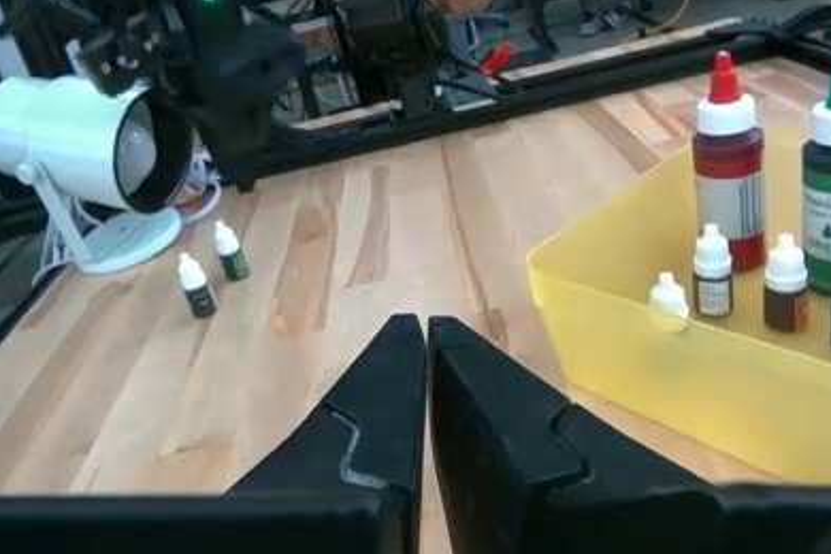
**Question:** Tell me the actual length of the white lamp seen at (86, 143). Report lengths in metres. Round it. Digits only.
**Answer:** 0.18

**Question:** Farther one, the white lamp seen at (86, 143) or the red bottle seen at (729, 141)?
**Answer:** white lamp

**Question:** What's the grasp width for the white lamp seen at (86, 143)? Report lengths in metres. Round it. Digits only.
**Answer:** 0.12

